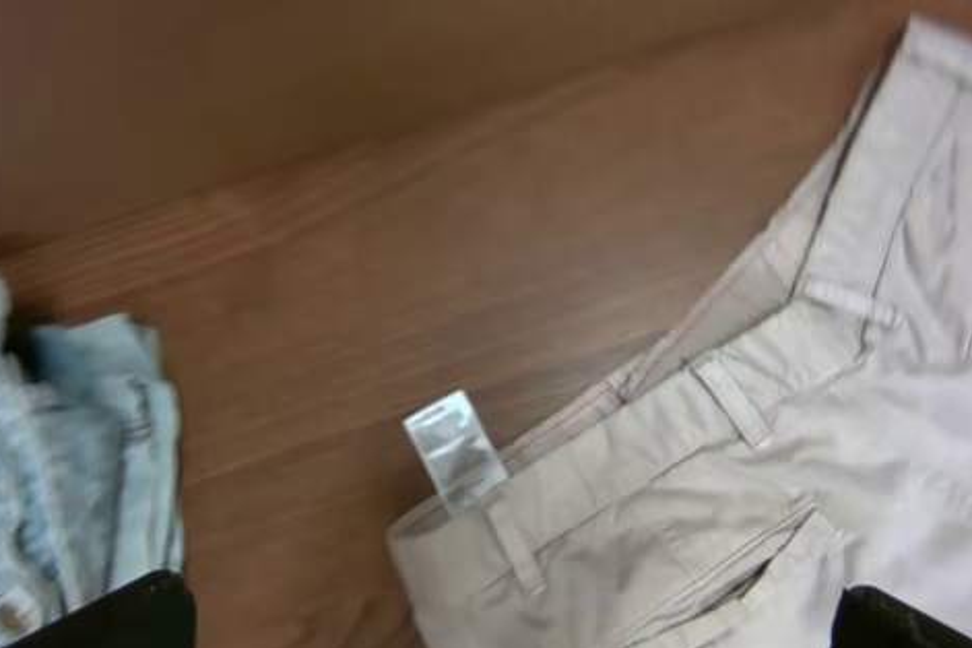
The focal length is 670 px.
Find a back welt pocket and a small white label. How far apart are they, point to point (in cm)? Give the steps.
Back welt pocket: pixel (713, 605), depth ~ 34.1 cm
Small white label: pixel (446, 434), depth ~ 36.8 cm
Offset across the image ~ 16.2 cm
Depth offset = 36.8 - 34.1 = 2.7 cm
Distance = sqrt(offset across the image**2 + depth offset**2) = sqrt(16.2**2 + 2.7**2) = 16.4 cm
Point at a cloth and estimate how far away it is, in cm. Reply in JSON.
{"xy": [888, 426], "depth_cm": 35.3}
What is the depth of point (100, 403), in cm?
35.7
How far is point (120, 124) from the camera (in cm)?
31.7
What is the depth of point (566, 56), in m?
0.38
